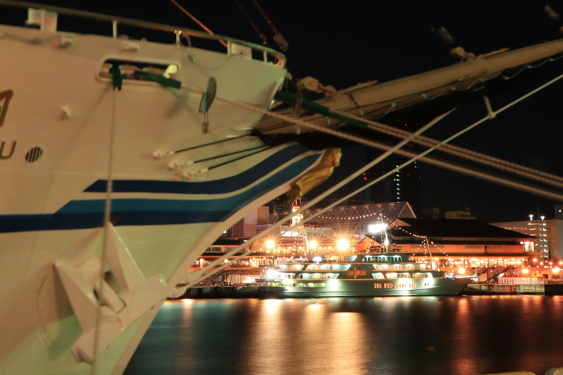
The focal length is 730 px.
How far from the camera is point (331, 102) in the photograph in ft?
35.4

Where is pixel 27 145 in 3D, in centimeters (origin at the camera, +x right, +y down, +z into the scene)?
(-269, -45, 763)

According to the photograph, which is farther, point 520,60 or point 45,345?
point 520,60

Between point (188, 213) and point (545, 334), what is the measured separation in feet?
133

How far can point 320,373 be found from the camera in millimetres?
27929

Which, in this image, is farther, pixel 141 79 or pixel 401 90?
pixel 401 90

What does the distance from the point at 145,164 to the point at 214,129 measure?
105 cm

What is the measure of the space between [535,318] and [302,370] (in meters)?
36.3

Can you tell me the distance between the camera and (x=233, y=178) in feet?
34.4

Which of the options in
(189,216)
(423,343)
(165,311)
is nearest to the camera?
(189,216)

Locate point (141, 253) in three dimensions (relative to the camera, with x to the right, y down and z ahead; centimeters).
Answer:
(-179, 84, 934)

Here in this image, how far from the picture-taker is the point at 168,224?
9574 millimetres

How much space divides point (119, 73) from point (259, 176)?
3652mm

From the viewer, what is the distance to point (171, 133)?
29.3 ft

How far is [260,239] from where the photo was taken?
11.1m

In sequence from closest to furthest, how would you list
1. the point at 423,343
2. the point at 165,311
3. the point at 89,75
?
the point at 89,75 → the point at 423,343 → the point at 165,311

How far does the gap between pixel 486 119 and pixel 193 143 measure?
16.3 feet

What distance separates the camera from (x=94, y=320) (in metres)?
8.36

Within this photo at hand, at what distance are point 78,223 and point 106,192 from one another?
0.48m

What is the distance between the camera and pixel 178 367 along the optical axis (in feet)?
94.8

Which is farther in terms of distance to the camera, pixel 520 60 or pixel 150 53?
pixel 520 60

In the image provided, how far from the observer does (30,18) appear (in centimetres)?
744

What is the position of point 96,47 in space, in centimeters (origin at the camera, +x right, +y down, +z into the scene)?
(-197, -149, 767)
